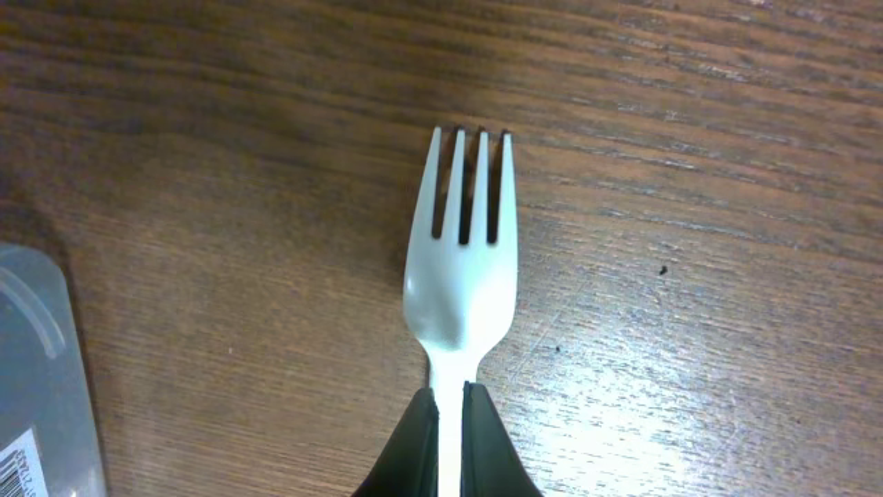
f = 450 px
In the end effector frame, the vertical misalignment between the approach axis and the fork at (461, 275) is 2.4 centimeters up.
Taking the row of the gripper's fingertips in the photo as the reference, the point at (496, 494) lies below it.
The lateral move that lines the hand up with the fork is 0.5 centimeters right.
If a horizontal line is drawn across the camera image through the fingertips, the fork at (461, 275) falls above it.
